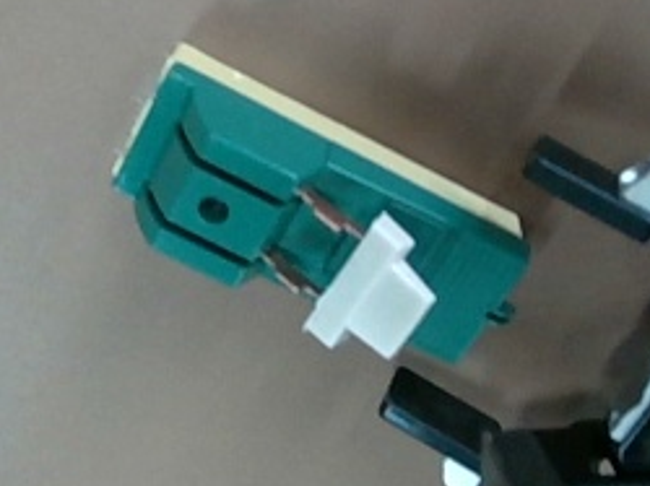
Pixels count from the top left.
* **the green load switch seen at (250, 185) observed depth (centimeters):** 27
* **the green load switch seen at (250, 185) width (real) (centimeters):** 5
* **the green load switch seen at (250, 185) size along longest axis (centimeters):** 12
